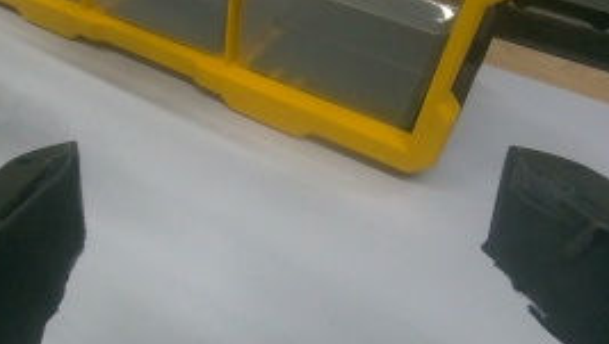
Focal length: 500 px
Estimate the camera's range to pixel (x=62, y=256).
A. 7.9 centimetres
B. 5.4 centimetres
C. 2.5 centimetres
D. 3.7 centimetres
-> A. 7.9 centimetres
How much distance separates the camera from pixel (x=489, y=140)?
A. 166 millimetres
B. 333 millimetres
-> B. 333 millimetres
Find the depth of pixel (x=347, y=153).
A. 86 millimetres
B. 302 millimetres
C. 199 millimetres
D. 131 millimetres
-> B. 302 millimetres
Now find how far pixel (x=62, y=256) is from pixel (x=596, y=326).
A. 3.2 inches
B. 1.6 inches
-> A. 3.2 inches
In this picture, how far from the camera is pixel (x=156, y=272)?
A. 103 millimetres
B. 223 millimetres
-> B. 223 millimetres
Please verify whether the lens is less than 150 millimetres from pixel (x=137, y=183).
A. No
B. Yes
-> A. No
